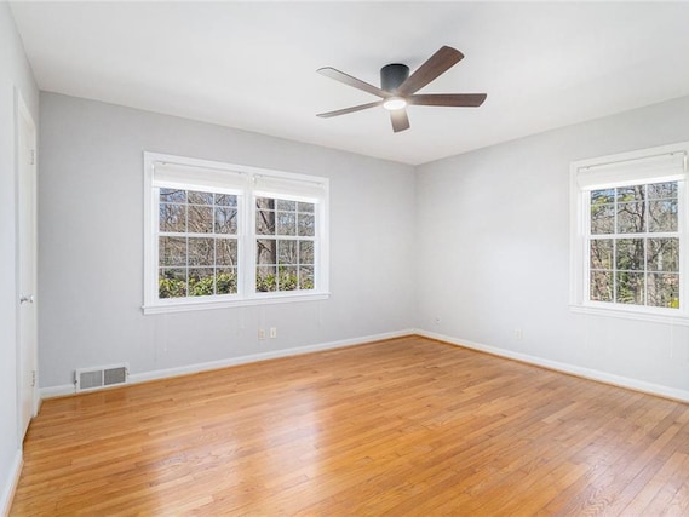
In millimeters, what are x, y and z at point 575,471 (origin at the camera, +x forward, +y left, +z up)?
(2273, -1383, -1277)

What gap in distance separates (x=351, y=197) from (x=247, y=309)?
84.3 inches

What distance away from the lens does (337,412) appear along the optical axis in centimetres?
306

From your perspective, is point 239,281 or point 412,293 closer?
point 239,281

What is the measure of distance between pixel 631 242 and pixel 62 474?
16.7 feet

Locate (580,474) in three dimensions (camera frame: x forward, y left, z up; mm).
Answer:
(2252, -1399, -1279)

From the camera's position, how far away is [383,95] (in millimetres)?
2720

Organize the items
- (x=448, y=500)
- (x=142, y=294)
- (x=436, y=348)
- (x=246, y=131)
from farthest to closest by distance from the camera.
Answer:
(x=436, y=348)
(x=246, y=131)
(x=142, y=294)
(x=448, y=500)

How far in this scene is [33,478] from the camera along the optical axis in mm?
2083

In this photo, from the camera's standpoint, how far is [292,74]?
300 centimetres

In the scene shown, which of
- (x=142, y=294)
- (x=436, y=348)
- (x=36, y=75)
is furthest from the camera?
(x=436, y=348)

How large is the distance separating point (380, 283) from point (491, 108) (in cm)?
281

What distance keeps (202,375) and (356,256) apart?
8.38 ft

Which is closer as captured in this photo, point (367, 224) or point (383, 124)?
point (383, 124)

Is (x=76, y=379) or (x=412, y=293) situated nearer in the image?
(x=76, y=379)

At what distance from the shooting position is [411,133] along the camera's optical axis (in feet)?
14.7

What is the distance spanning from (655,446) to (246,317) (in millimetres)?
3742

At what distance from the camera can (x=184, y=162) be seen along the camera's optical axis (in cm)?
391

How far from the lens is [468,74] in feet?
9.91

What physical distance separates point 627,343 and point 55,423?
5.13 m

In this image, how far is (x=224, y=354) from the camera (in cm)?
416

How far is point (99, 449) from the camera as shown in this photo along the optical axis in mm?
2408

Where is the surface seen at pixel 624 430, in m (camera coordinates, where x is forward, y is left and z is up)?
(2.83, -2.08, -1.28)
